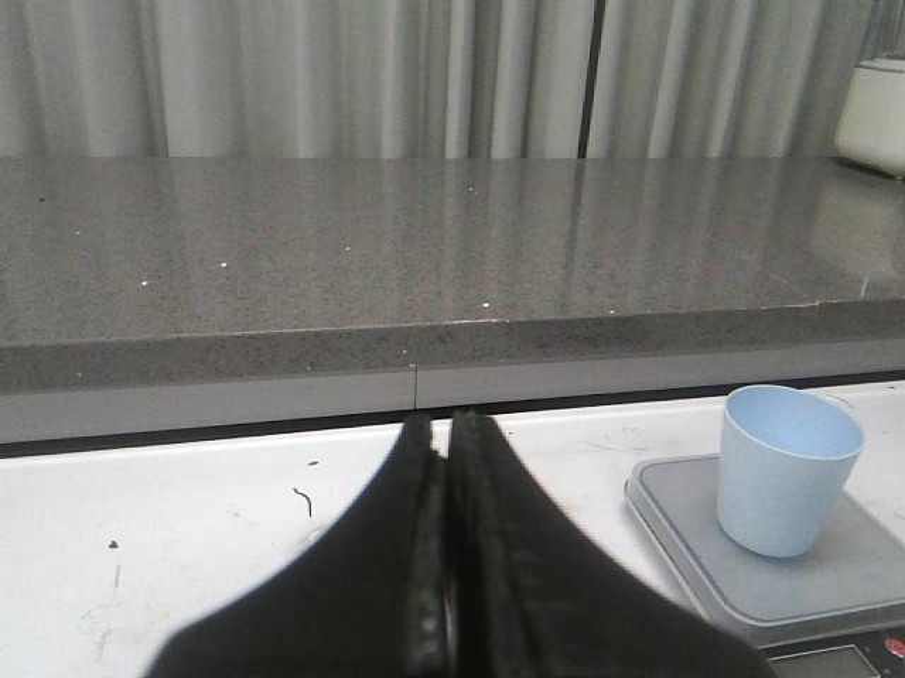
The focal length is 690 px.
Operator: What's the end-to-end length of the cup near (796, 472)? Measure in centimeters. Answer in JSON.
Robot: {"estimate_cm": 10.1}
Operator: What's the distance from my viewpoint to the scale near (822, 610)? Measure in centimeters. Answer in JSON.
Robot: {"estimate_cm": 38.9}
